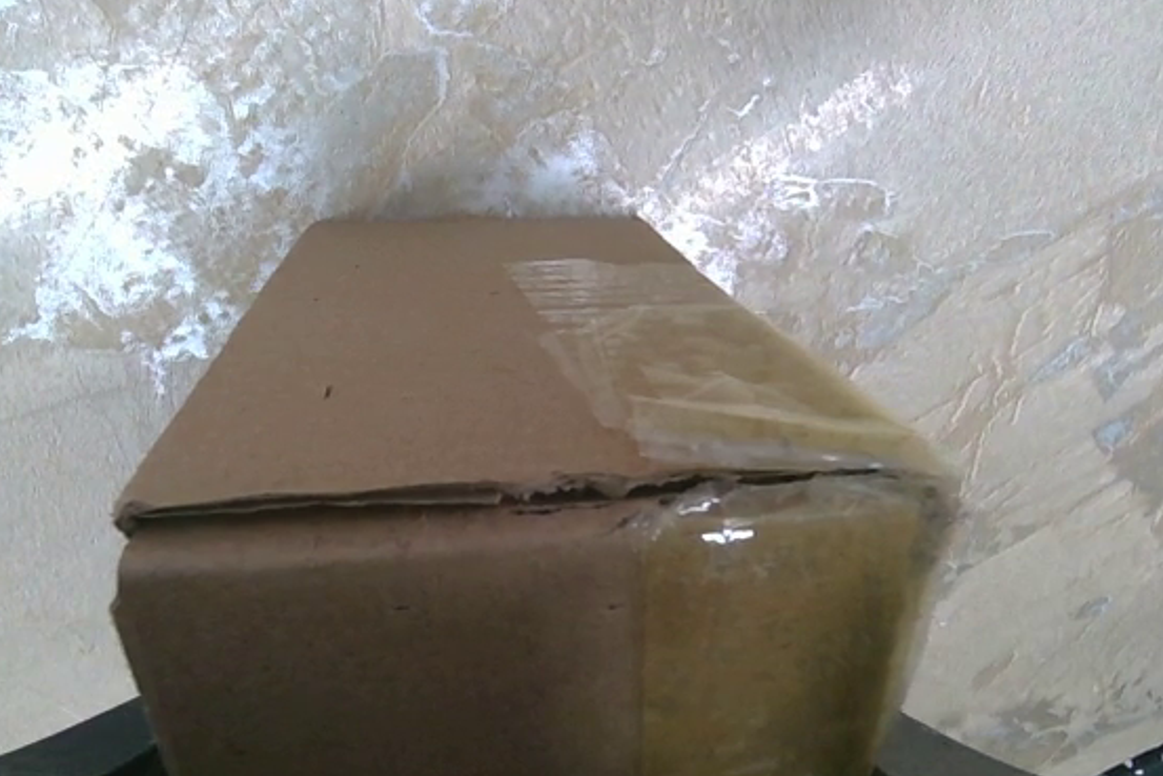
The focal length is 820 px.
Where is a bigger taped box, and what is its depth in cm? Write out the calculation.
Position in the image: (526, 568)
Edges: (118, 599), (920, 599)
Apparent span = 920 - 118 = 802 px
Physical span ≈ 6.1 cm
Distance = focal length * physical span / apparent span = 820 * 6.1 / 802 = 6.2 cm
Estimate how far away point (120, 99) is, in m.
0.129
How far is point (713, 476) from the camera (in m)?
0.061
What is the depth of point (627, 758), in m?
0.069
